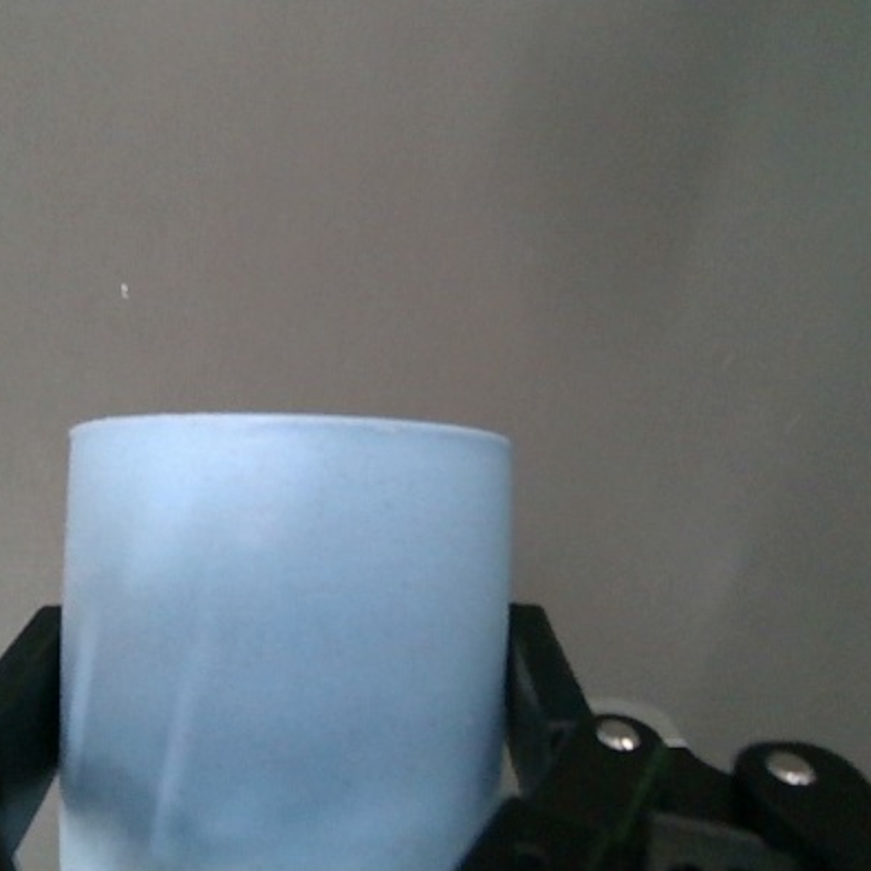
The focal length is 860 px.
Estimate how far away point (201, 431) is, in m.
0.117
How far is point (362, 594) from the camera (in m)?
0.115
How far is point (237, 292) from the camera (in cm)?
42.6
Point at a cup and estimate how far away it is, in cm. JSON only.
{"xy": [287, 581], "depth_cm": 11.4}
